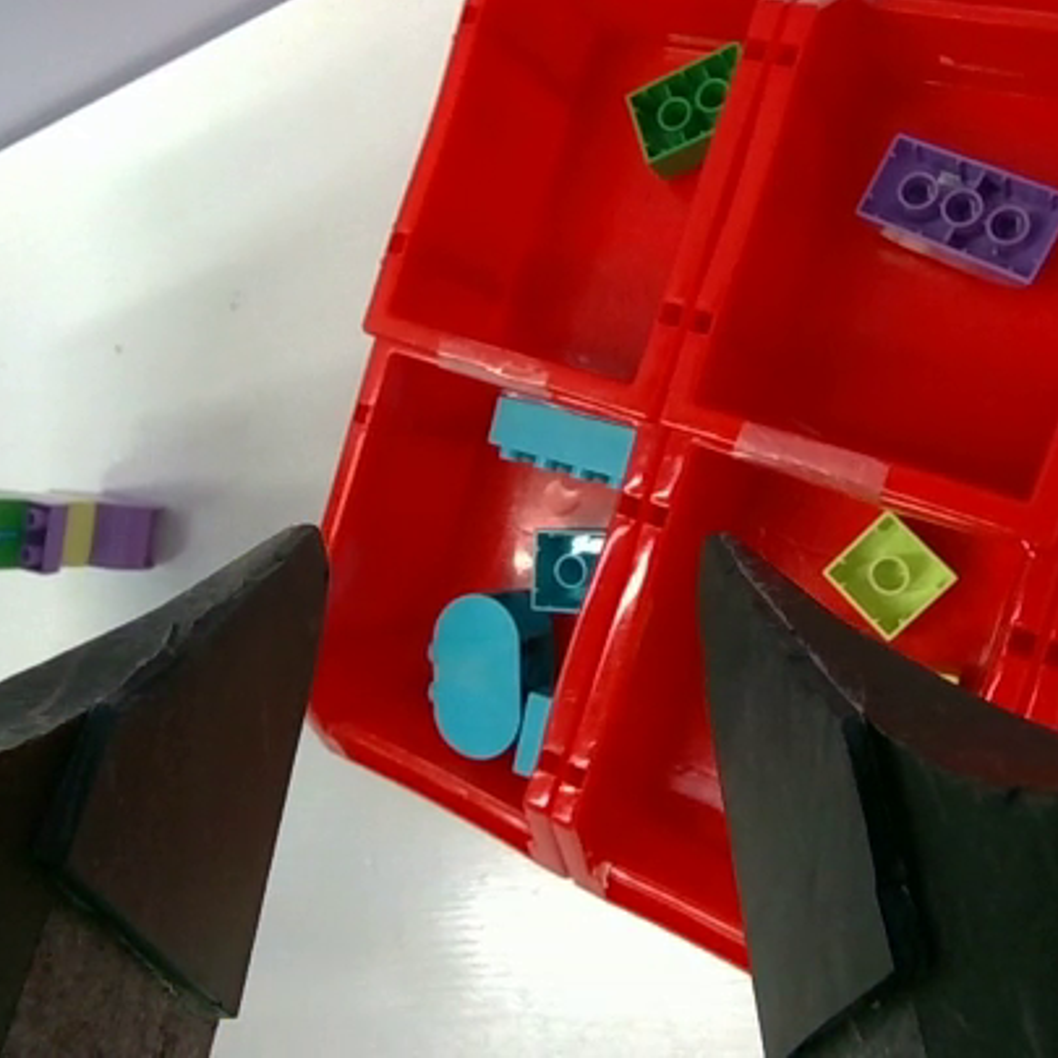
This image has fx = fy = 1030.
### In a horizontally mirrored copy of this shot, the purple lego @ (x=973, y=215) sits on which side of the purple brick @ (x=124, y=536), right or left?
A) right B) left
B

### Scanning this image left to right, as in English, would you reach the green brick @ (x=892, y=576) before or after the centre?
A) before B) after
B

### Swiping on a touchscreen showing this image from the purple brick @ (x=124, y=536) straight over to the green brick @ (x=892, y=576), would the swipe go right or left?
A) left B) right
B

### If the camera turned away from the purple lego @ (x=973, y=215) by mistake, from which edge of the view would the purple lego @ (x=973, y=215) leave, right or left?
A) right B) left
A

